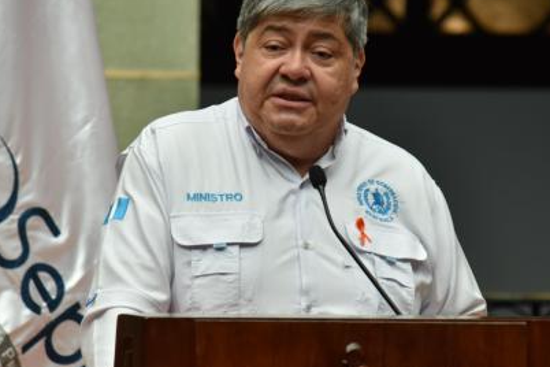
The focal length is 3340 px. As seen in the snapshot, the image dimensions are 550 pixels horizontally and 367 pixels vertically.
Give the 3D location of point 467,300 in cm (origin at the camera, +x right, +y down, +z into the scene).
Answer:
(42, 26, 730)

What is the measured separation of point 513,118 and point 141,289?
9.60m

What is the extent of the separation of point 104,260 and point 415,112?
363 inches

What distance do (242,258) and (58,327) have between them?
6.30 feet

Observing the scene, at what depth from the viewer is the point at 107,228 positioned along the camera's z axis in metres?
6.81

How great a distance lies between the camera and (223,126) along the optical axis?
7180 mm

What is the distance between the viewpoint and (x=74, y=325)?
28.6 ft

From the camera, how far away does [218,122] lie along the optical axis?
7198 millimetres

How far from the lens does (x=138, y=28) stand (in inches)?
384

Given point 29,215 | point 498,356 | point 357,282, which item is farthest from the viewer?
point 29,215

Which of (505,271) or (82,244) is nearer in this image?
(82,244)

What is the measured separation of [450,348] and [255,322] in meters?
0.38

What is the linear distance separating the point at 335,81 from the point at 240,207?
0.33 metres

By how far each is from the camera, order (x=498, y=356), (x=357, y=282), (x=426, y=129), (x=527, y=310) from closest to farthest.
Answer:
(x=498, y=356)
(x=357, y=282)
(x=527, y=310)
(x=426, y=129)

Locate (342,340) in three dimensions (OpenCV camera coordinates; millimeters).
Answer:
(113, 261, 5565)

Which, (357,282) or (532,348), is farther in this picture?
(357,282)

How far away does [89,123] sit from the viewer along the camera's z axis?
8.79 metres

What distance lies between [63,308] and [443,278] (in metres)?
1.70

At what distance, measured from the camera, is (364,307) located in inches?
272

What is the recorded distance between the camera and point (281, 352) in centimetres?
552

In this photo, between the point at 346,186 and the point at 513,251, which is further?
the point at 513,251

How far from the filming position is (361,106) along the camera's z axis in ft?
51.7

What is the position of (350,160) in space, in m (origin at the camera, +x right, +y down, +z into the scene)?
(0.17, -0.05, 7.29)
